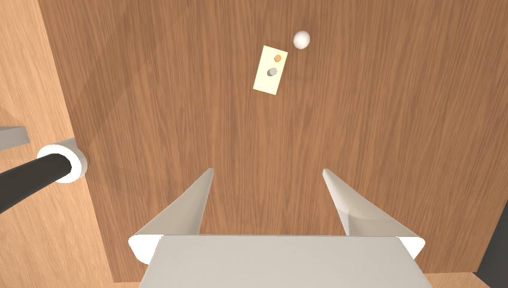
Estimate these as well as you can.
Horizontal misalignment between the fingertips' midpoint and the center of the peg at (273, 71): 0.091 m
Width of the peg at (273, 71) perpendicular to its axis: 0.013 m
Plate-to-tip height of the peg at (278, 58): 0.010 m
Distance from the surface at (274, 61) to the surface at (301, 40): 0.061 m
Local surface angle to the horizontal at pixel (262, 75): 0°
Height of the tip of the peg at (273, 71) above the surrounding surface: 0.052 m
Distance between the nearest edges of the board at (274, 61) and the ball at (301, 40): 0.017 m
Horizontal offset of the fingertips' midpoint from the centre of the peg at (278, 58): 0.120 m
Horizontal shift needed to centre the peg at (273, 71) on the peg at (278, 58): 0.030 m
